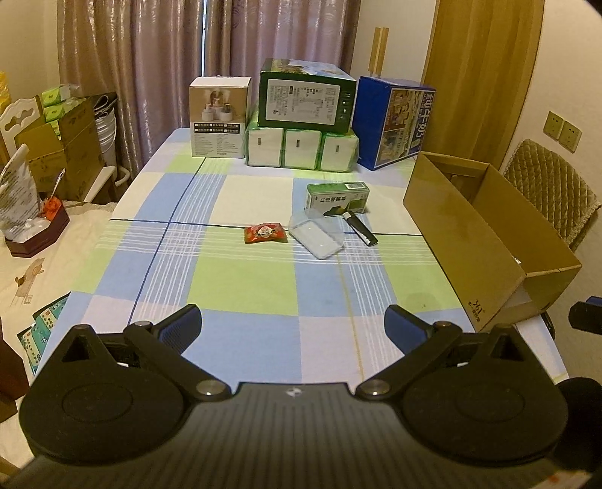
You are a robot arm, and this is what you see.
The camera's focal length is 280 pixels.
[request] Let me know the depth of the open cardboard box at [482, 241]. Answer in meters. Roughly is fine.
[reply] 0.34
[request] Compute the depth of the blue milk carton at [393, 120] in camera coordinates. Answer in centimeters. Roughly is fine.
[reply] 62
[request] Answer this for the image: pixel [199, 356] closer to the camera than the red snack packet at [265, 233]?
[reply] yes
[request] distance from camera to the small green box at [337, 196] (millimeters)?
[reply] 497
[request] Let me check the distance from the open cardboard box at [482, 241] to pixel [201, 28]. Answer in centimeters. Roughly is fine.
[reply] 157
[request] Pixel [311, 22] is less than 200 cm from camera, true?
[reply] yes
